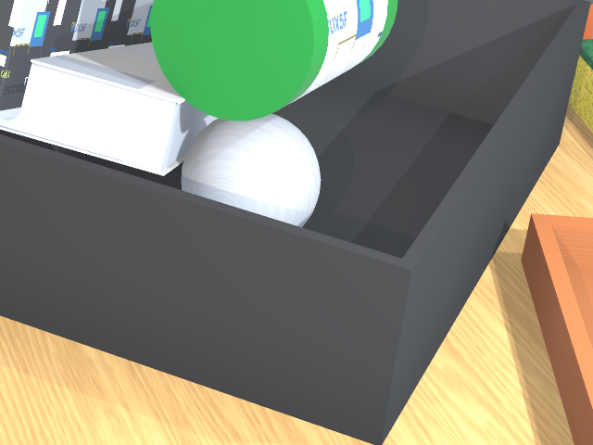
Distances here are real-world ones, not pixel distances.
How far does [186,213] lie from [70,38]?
130 millimetres

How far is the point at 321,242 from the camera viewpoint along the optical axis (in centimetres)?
52.0

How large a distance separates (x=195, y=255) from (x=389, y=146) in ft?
0.695

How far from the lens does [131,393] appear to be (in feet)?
1.840

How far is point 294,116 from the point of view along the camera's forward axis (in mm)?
749

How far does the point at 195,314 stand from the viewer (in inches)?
21.86

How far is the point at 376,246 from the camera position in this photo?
2.157 feet

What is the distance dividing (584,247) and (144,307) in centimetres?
19.9

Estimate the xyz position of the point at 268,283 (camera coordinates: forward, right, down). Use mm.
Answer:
(536, -10, 21)

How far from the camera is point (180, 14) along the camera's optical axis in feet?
1.954

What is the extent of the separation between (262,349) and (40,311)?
0.091 m

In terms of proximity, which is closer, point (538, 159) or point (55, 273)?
point (55, 273)

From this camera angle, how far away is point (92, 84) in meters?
0.605

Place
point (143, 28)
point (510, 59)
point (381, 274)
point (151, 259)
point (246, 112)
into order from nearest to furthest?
point (381, 274) < point (151, 259) < point (246, 112) < point (143, 28) < point (510, 59)

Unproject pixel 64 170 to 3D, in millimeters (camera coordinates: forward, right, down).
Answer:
(548, -81, -18)

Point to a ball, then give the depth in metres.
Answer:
(255, 168), 0.609 metres

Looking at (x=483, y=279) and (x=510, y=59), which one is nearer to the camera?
(x=483, y=279)

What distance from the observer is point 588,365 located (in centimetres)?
56.5
